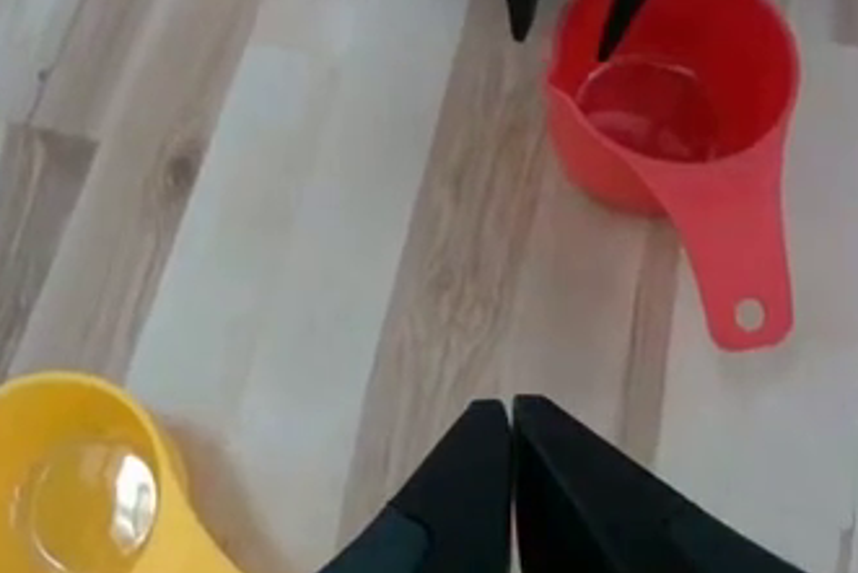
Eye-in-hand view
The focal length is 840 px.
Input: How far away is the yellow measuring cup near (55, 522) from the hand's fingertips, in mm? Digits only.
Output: 239
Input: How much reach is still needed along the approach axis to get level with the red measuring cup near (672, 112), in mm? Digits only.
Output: 245
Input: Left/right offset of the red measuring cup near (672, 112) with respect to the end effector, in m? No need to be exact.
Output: 0.09 to the right
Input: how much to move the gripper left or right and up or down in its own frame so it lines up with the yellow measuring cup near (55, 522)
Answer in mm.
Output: 142 to the left / 121 down
